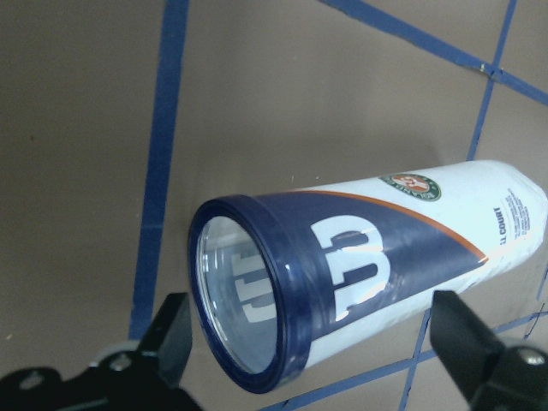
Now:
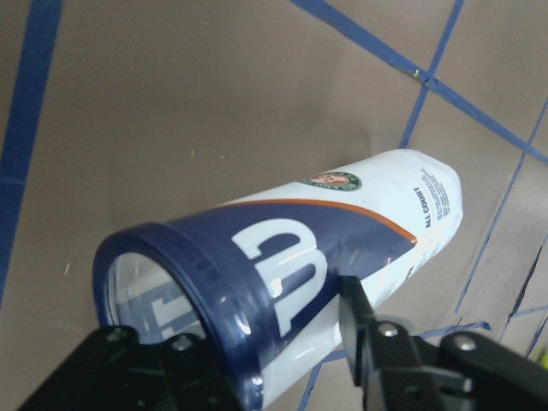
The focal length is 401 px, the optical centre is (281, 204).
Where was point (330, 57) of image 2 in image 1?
[403, 68]
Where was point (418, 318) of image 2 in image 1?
[500, 309]
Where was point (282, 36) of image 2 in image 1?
[361, 57]
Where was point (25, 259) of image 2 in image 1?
[164, 295]
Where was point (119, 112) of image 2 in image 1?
[230, 152]
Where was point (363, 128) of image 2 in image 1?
[437, 129]
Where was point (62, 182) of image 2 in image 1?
[189, 223]
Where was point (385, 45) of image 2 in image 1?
[451, 47]
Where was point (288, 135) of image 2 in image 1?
[371, 149]
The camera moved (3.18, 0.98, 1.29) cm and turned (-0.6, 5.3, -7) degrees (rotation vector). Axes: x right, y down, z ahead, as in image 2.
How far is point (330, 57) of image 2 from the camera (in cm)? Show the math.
In image 1: (403, 68)
Lens distortion: small
With the camera's turn undone = (403, 68) rotated by (0.6, -5.3, 7) degrees = (379, 80)
Disparity in x = 379 − 330 = 49 px
Pixels from centre = 379 − 281 = 98 px
Depth = (focal length × move right − pixels from centre × move ahead) / disparity = (401 × 3.18 − 98 × 1.29) / 49 = (1275.18 − 126.42) / 49 = 1148.76 / 49 = 23.4 cm
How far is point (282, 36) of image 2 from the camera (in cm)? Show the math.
In image 1: (361, 57)
Lens distortion: small
With the camera's turn undone = (361, 57) rotated by (0.6, -5.3, 7) degrees = (341, 63)
Disparity in x = 341 − 282 = 59 px
Pixels from centre = 341 − 281 = 60 px
Depth = (focal length × move right − pixels from centre × move ahead) / disparity = (401 × 3.18 − 60 × 1.29) / 59 = (1275.18 − 77.4) / 59 = 1197.78 / 59 = 20.3 cm
